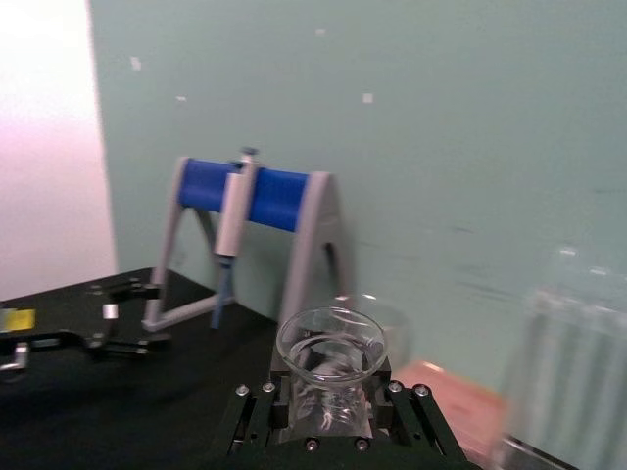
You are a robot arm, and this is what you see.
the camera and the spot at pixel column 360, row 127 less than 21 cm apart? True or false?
False.
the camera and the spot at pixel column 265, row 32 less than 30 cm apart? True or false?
False.
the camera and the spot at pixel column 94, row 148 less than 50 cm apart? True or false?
False.
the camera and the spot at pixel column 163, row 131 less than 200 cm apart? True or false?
True.
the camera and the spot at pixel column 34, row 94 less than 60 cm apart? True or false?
False.
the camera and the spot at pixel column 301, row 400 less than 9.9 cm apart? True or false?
False.
